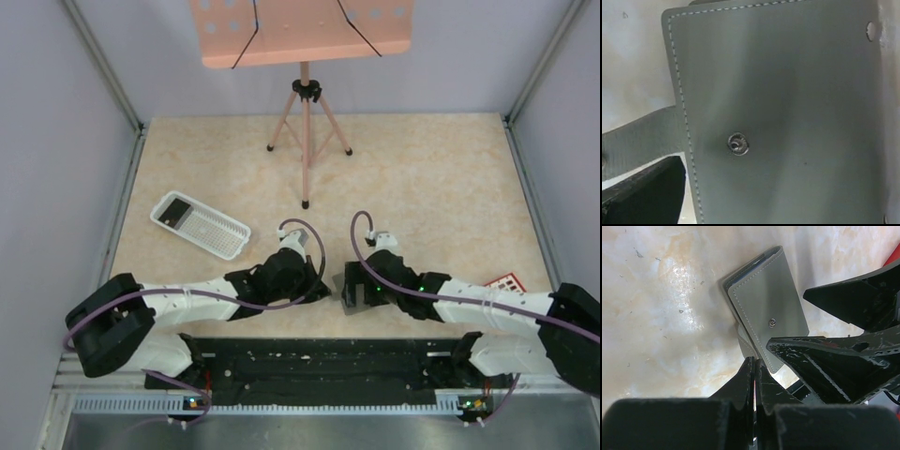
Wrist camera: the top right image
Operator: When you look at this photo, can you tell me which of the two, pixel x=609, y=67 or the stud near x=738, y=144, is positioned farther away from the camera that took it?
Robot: pixel x=609, y=67
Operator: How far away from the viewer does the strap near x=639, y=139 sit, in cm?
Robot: 16 centimeters
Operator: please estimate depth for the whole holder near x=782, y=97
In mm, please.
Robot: 143 millimeters
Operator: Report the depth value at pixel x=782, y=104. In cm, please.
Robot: 14 centimeters
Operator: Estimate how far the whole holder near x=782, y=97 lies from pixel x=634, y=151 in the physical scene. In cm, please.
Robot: 6 centimeters
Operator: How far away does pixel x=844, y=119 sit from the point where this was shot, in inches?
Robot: 5 inches
